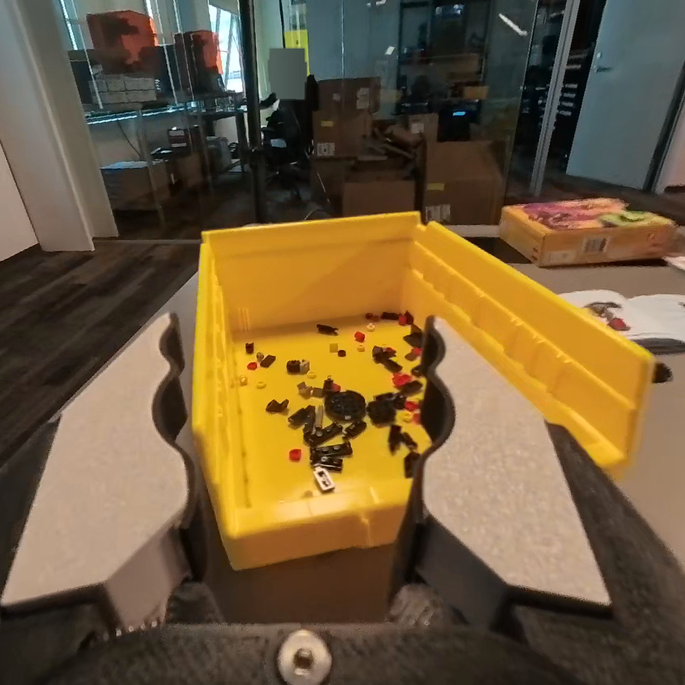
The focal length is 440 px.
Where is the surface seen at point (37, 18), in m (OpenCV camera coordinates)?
(-1.842, -1.939, 2.579)

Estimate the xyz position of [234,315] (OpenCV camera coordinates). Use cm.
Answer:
(-11.1, -2.6, 43.7)

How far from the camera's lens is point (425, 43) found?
16.440 ft

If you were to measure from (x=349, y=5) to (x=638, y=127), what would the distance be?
3.32m

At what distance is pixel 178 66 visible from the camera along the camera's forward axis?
4.19 metres

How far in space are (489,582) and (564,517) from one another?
0.02 meters

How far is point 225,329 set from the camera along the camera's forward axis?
389 mm

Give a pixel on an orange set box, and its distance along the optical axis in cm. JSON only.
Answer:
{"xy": [584, 231], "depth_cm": 57.3}

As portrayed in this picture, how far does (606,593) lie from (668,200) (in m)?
4.61

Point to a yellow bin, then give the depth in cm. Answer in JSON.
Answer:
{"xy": [522, 342], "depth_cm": 29.6}

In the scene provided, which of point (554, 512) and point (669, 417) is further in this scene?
point (669, 417)

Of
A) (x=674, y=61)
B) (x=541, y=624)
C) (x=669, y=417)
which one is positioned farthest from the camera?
(x=674, y=61)

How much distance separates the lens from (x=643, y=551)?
0.226 feet

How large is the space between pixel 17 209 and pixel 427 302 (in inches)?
134.90

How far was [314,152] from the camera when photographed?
392.2cm

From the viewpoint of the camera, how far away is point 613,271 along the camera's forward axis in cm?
57.6

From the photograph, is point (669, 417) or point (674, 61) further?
point (674, 61)

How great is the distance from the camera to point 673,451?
12.06 inches

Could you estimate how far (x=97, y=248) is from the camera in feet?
10.12
